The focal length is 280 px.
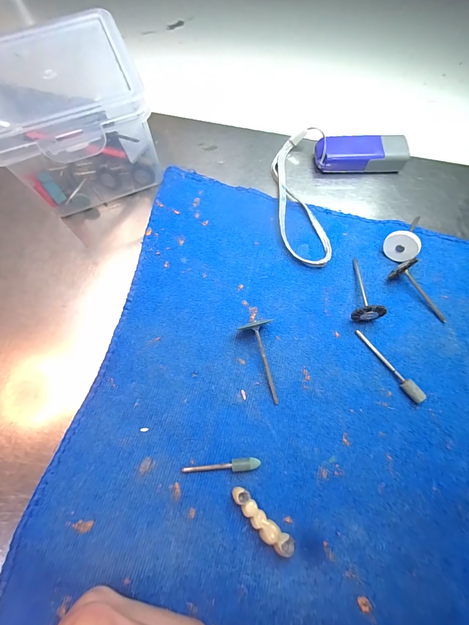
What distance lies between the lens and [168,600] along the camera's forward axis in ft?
0.434

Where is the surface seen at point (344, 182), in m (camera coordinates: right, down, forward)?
(0.080, -0.094, 0.203)

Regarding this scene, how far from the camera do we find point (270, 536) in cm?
13.3

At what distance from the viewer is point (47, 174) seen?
0.603 feet

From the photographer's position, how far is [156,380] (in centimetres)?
16.3

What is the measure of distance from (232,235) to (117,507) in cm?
16.7

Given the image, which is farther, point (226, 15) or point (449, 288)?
point (226, 15)

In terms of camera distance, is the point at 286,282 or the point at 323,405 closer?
the point at 323,405

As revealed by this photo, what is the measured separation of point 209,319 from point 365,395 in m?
0.100

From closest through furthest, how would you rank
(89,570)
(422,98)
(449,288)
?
(89,570), (449,288), (422,98)

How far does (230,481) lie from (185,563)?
0.139 feet

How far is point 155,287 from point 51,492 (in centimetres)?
12.1

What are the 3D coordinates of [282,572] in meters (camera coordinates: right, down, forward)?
(0.023, 0.127, 0.136)

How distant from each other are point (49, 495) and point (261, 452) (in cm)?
11.0

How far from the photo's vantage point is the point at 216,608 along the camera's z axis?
133 millimetres

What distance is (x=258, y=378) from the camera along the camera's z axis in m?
0.161

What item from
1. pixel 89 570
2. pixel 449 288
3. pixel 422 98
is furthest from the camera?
pixel 422 98

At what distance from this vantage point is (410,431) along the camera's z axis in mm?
152

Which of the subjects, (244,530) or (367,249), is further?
(367,249)

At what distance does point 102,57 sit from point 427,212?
22.1 centimetres

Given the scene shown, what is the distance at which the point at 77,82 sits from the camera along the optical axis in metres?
0.150

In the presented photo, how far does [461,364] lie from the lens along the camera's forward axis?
161 millimetres

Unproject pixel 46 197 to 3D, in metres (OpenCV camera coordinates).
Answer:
(-0.119, -0.073, 0.177)
